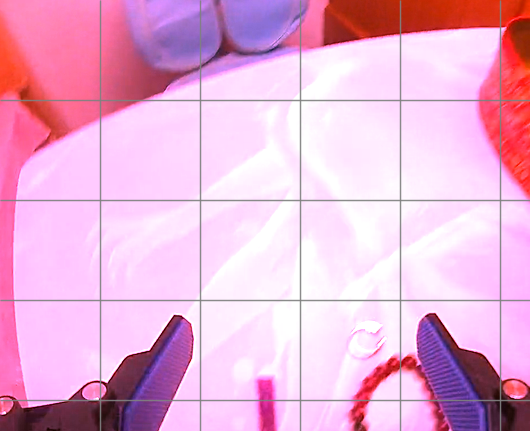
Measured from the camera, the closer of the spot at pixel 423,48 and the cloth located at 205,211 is the cloth located at 205,211.
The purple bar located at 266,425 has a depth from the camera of 182 millimeters.
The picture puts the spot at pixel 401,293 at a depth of 215 millimeters.
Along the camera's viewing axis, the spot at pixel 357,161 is 272 millimeters out.
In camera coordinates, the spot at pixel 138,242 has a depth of 255 millimeters.
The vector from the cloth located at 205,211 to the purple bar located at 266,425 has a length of 158 millimeters.
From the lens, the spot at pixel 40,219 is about 279 millimeters away.
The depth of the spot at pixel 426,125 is 287 millimeters.
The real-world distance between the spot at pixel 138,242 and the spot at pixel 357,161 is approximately 183 millimeters.
